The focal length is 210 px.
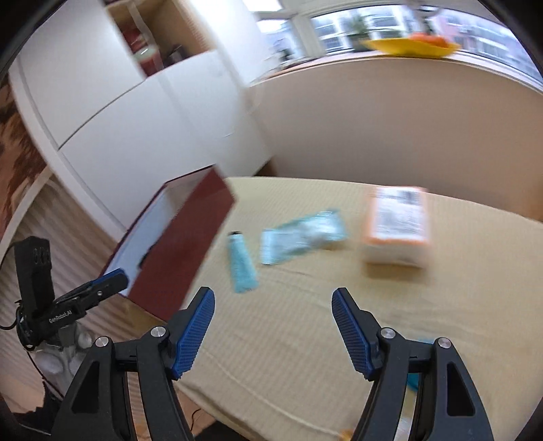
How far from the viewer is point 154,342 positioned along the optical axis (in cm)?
6.4

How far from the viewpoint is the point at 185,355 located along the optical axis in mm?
69

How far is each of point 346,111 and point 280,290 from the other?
53.4 cm

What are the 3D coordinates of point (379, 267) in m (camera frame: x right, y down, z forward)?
(0.135, 0.042, 0.237)

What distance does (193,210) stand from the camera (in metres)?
0.352

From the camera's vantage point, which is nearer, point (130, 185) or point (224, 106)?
point (130, 185)

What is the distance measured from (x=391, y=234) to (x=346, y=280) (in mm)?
80

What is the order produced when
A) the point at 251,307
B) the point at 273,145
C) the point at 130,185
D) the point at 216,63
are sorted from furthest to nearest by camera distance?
the point at 273,145
the point at 216,63
the point at 130,185
the point at 251,307

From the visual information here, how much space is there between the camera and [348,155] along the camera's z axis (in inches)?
24.77

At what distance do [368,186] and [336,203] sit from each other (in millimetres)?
70

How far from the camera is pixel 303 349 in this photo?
210mm

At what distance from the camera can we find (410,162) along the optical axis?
1.652ft

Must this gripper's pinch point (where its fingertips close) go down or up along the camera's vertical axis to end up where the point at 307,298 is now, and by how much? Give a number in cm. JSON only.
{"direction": "down", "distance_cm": 4.3}

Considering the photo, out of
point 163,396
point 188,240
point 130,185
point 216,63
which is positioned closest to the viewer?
point 163,396

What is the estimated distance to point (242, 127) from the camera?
0.689 m

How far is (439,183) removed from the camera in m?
0.477

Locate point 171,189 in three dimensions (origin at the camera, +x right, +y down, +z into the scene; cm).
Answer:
(-26.0, -11.6, 48.8)

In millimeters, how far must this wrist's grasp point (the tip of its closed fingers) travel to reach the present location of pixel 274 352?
138

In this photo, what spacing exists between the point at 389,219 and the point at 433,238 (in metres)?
0.082

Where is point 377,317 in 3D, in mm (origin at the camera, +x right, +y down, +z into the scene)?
(117, 92, 200)

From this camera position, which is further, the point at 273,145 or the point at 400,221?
the point at 273,145

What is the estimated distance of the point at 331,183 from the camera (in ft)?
1.244

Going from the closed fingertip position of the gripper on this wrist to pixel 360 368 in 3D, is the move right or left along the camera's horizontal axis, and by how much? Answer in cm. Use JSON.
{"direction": "right", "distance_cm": 3.3}

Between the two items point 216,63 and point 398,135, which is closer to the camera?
point 398,135

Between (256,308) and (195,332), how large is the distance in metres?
0.197

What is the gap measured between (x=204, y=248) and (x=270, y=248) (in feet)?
0.439

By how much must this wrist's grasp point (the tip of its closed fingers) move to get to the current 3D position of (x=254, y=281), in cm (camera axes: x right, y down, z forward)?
(-2.7, 3.2, 16.9)
